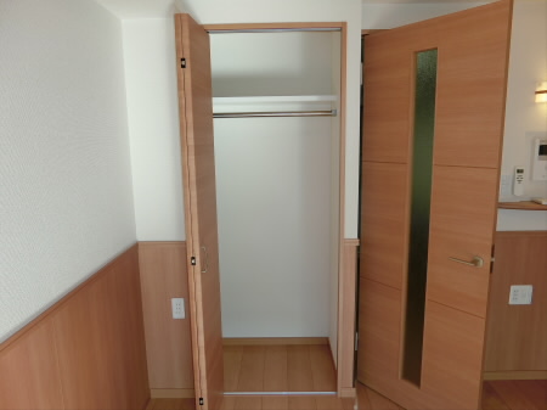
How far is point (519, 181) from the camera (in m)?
2.11
